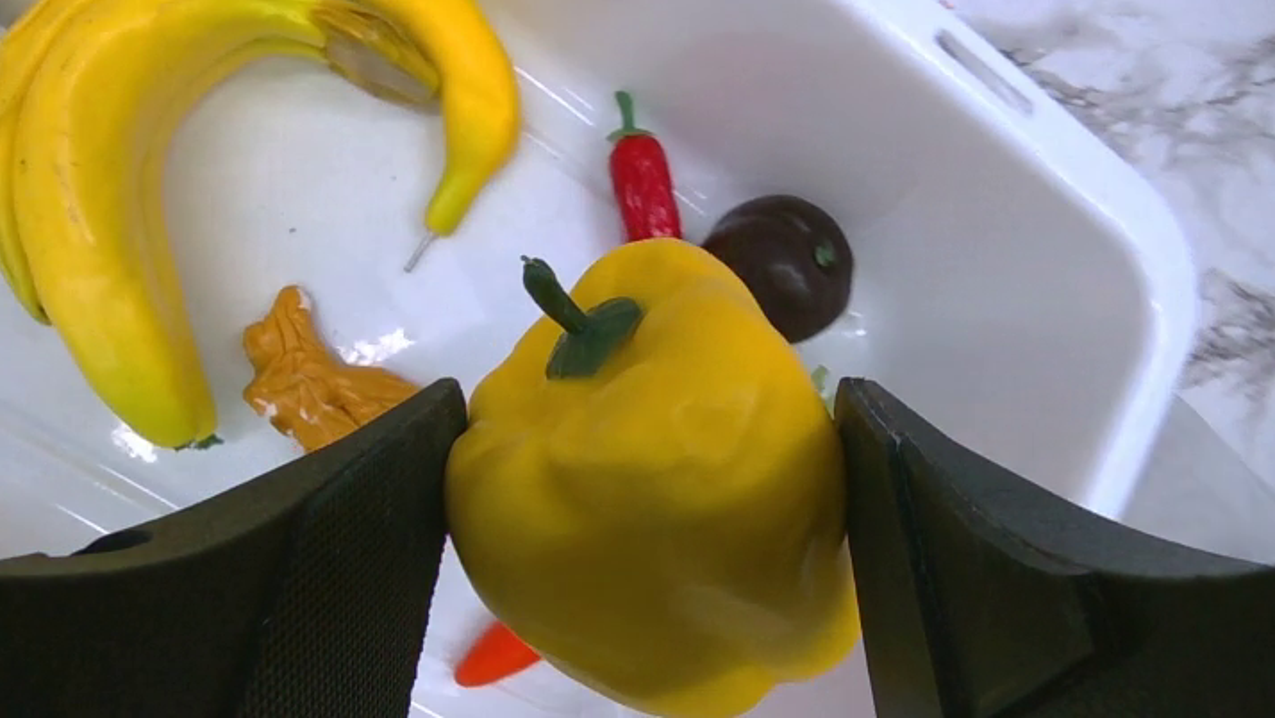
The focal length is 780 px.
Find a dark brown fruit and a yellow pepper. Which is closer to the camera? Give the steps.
Dark brown fruit: pixel (783, 258), depth: about 29.8 cm
Yellow pepper: pixel (649, 477), depth: about 11.0 cm
Comparison: 11.0 < 29.8
Closer to the camera: yellow pepper
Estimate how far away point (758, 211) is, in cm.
30.9
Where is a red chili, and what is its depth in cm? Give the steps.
Pixel: (643, 186)
Endpoints: (609, 174), (666, 161)
Size in the image = sqrt((666 - 609)^2 + (174 - 161)^2) = 58 px
Physical size: about 2.4 cm
Distance from the camera = focal length * physical size / size in the image = 780 * 2.4 / 58 = 32.3 cm
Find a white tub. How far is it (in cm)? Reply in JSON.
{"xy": [1034, 129], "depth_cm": 23.3}
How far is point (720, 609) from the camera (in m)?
0.118
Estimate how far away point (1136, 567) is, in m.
0.061
